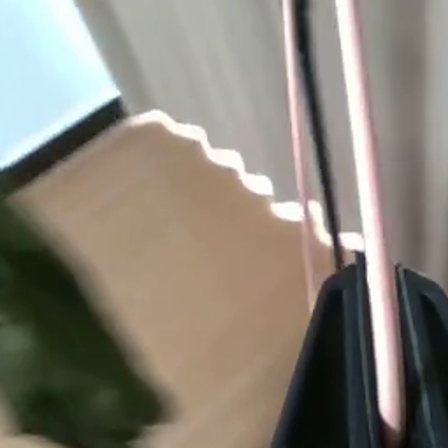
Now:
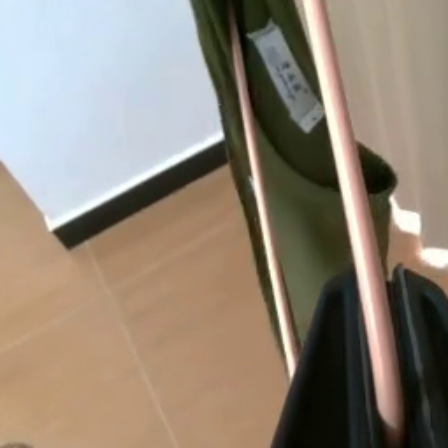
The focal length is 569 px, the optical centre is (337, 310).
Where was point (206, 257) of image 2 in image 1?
[69, 241]
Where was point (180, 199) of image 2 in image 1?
[31, 190]
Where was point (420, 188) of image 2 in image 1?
[262, 139]
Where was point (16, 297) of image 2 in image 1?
out of view
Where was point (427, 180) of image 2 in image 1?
[266, 129]
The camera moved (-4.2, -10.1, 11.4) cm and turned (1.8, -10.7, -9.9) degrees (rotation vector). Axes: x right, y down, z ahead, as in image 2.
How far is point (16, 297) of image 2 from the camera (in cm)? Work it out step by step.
Match in image 1: out of view, so can't triangulate
Depth by eye ≈ 181.3 cm
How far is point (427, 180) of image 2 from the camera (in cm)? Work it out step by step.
Match in image 1: (266, 129)
Lens distortion: small
Without the rotation = (266, 129) rotated by (-1.8, 10.7, 9.9) degrees = (403, 148)
Shift in y = 148 - 180 = -32 px
Pixels from centre = 148 - 310 = -162 px
Depth = (focal length · move down - pixels from centre · move ahead) / shift = (569 · (-10.1) - (-162) · 11.4) / (-32) = (-5746.9 - (-1846.8)) / (-32) = -3900.1 / (-32) = 121.9 cm
